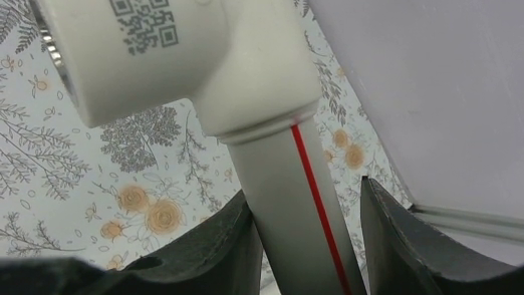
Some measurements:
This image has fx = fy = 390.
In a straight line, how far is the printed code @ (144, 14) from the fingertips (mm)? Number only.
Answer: 91
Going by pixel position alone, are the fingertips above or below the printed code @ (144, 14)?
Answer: below
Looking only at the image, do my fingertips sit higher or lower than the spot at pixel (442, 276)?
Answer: higher
